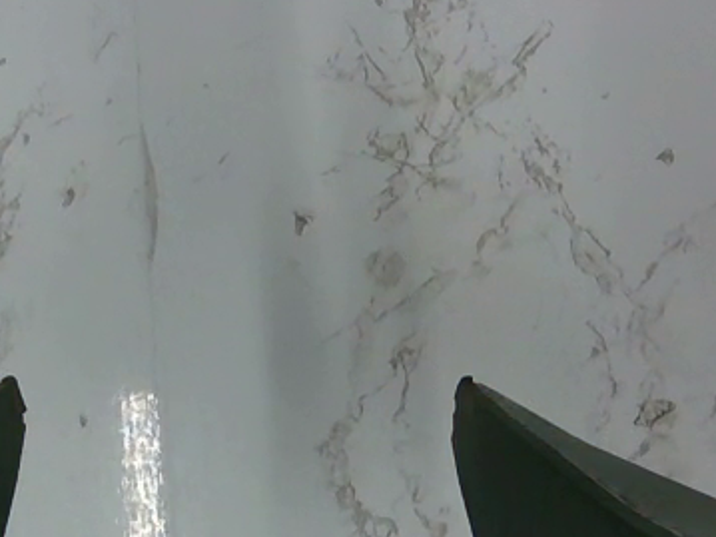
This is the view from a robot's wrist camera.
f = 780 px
Distance (the surface at (330, 222), the surface at (587, 176)) (cm):
8.5
the surface at (669, 364) observed depth (cm):
26.1
the surface at (667, 314) / the surface at (334, 200) distance (cm):
11.2
